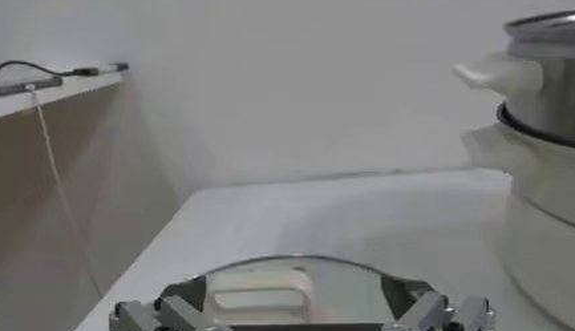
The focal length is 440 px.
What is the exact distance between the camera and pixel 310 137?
695mm

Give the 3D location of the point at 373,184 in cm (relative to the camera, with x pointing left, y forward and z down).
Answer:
(-12.9, 65.8, 2.8)

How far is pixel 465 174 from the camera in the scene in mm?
646

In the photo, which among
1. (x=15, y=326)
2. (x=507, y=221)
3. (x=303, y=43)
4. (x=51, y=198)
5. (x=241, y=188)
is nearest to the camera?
(x=507, y=221)

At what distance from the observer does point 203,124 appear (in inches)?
28.07

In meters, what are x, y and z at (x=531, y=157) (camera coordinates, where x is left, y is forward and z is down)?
(-0.175, 0.318, -0.005)

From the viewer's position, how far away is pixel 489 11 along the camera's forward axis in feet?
1.978

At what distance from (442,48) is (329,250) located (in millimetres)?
339

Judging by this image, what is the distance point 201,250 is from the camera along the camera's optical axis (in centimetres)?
53.1

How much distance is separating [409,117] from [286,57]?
206 millimetres

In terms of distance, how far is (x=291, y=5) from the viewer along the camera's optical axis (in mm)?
638

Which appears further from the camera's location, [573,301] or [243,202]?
[243,202]

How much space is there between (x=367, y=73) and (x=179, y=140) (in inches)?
12.60

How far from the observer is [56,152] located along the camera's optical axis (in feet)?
2.509

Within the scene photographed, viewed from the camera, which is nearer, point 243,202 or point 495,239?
point 495,239

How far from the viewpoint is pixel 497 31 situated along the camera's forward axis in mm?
609

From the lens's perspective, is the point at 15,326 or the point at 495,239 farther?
the point at 15,326

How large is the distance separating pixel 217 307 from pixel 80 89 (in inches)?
16.05

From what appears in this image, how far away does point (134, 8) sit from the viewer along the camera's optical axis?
0.673 meters

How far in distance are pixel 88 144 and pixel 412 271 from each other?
589 millimetres

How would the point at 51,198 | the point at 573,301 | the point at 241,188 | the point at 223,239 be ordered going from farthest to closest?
the point at 51,198, the point at 241,188, the point at 223,239, the point at 573,301

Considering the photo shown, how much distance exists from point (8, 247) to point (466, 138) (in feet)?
2.865

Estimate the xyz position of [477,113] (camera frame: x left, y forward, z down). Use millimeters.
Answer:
(-276, 647, -75)
